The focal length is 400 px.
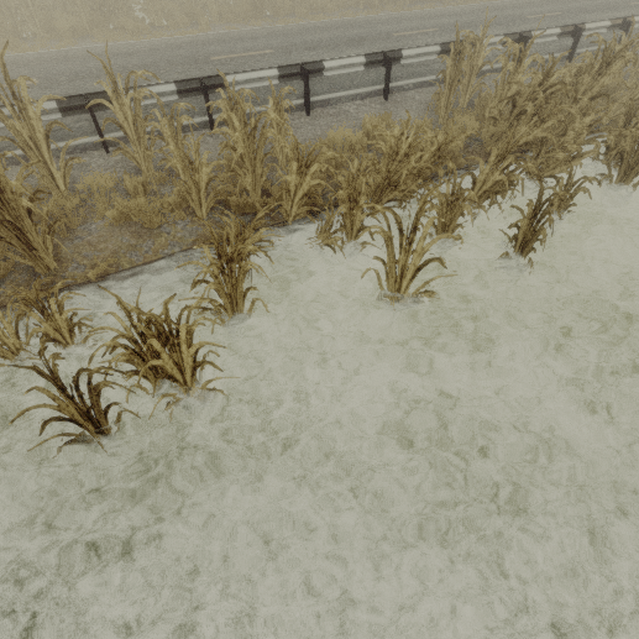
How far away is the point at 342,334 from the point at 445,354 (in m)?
1.33

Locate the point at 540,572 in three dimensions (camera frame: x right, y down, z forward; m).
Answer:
(1.88, 2.14, 3.45)

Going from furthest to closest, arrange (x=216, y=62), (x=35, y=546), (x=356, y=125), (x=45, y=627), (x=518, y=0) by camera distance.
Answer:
(x=518, y=0)
(x=216, y=62)
(x=356, y=125)
(x=35, y=546)
(x=45, y=627)

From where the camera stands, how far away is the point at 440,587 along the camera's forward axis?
338cm

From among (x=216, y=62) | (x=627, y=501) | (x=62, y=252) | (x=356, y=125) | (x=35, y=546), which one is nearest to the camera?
(x=35, y=546)

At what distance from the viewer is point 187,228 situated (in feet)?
18.5

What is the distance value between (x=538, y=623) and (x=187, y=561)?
9.45 ft

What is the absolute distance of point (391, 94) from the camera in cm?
899

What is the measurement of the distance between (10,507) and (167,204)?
12.1ft

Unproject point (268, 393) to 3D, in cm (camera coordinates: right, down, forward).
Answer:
(-58, 84, 460)

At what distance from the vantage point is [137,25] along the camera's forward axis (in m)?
13.1

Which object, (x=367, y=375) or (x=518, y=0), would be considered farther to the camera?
(x=518, y=0)

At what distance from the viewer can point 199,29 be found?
44.0 ft

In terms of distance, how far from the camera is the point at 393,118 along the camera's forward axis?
26.7 ft

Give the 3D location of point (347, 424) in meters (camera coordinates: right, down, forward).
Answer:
(0.31, 1.13, 4.36)

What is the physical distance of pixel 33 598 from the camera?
10.9 feet

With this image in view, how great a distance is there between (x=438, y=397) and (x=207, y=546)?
2772mm

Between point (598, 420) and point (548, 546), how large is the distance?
5.20 feet

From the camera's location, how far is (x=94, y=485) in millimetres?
3903

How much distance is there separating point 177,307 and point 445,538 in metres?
4.11

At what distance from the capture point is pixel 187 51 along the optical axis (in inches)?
425

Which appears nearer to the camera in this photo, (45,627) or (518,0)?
(45,627)

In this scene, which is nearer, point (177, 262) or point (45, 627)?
point (45, 627)
